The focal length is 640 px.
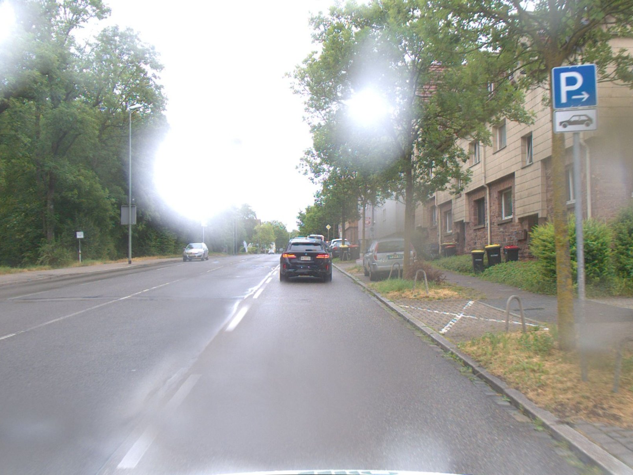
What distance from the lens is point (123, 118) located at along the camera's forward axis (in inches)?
2064

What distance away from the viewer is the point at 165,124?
167 feet

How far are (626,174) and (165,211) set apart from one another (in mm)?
54200

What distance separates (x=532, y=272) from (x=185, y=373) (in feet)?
42.8

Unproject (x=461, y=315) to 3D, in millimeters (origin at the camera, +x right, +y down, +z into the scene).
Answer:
(2815, 1441, 12429)

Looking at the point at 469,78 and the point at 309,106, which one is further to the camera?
the point at 309,106

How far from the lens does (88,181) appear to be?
42231 mm

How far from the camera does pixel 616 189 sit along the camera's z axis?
18155 mm

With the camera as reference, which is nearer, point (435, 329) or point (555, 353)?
point (555, 353)

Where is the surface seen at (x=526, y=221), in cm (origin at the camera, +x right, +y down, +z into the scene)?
(784, -56, 2382)

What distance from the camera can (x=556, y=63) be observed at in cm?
649

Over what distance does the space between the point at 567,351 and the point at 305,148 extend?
134ft

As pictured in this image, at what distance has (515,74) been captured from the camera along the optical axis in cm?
808

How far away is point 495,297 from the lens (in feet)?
49.7

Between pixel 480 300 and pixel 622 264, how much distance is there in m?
4.14

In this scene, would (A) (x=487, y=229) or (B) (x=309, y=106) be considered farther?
(A) (x=487, y=229)

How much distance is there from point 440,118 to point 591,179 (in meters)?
4.95

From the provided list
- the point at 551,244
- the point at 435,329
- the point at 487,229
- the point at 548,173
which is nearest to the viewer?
the point at 435,329

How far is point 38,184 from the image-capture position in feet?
150

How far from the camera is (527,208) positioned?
23120 mm

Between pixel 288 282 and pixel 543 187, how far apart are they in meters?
9.24

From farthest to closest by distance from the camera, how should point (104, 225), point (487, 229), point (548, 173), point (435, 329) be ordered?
point (104, 225)
point (487, 229)
point (548, 173)
point (435, 329)

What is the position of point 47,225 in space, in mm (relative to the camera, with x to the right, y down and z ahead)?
(-18949, -792, 44897)
